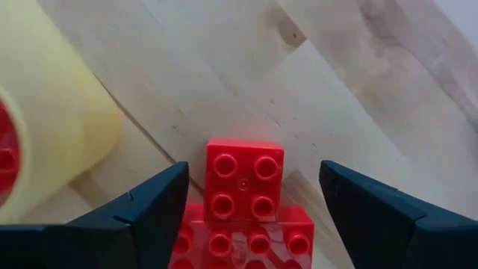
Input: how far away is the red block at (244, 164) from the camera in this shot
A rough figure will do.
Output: The image puts the red block at (244, 164) at a depth of 10 cm.
